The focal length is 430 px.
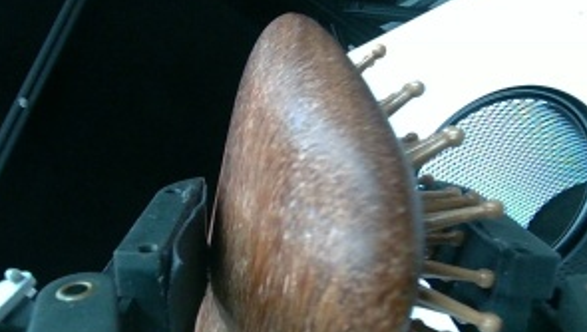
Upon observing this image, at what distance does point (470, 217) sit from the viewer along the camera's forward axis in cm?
8.5

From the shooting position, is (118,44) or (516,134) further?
(118,44)

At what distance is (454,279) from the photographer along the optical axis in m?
0.08

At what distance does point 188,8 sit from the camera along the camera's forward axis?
1370mm

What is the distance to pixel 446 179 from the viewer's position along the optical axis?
8.67 inches

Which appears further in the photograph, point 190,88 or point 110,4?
point 190,88

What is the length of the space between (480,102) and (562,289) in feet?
0.47

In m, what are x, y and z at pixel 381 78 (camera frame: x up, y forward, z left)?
(0.101, 0.511, -0.101)

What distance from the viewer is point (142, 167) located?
1265 millimetres

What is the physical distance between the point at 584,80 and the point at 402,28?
10.64 inches

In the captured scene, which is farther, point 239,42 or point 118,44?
point 239,42

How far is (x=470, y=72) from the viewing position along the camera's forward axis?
1.187 feet

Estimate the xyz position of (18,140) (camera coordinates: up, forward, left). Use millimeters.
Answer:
(67, 1080, 706)

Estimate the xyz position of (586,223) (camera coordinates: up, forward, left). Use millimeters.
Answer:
(-19, 143, -95)

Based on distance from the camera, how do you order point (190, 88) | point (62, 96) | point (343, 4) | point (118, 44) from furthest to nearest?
point (343, 4) → point (190, 88) → point (118, 44) → point (62, 96)

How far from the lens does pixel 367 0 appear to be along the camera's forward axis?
1.57 m

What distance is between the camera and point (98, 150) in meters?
1.20

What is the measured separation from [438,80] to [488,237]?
0.34 meters

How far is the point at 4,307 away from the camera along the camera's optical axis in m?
0.17

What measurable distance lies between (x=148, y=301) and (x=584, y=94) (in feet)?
0.95

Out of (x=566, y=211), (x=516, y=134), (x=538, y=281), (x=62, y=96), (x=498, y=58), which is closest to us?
(x=538, y=281)

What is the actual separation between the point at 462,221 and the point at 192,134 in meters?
1.33

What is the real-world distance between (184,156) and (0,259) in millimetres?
561
